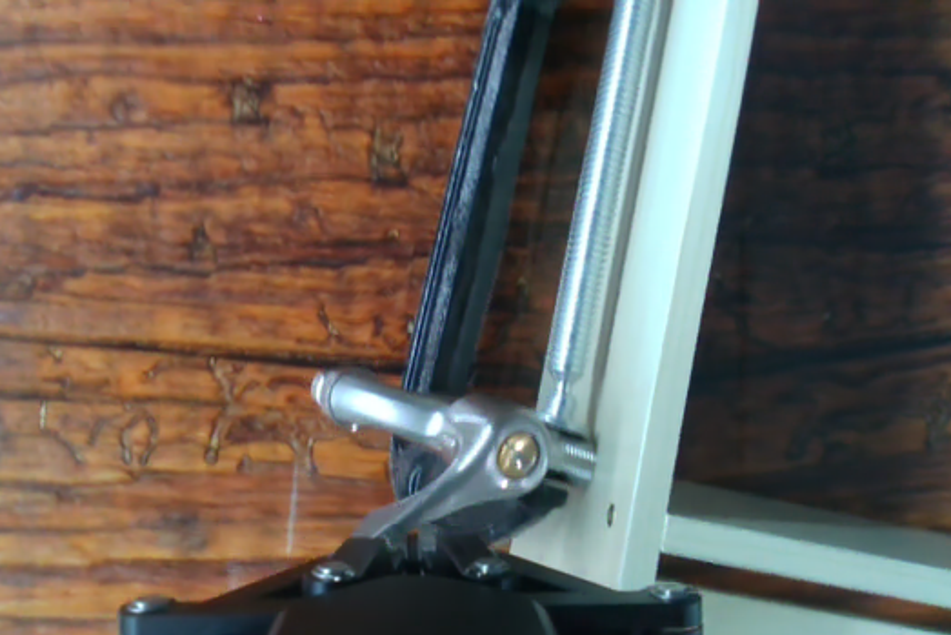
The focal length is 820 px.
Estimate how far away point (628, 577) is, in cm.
26.1
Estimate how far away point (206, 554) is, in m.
0.420
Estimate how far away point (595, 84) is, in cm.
44.2
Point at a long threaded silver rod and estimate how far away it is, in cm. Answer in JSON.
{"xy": [610, 179], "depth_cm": 32.0}
